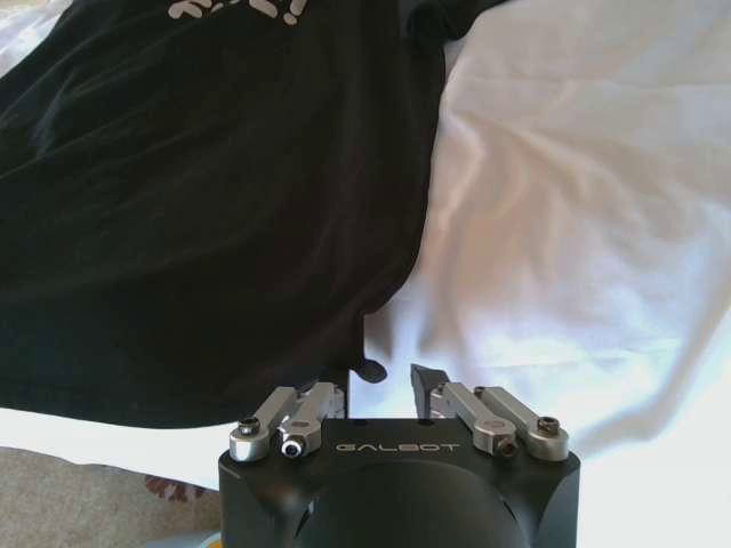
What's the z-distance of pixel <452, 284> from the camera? about 26.6cm
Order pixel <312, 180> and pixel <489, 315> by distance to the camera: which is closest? pixel <489, 315>
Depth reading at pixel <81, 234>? about 32.3cm
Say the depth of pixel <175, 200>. about 33.0cm
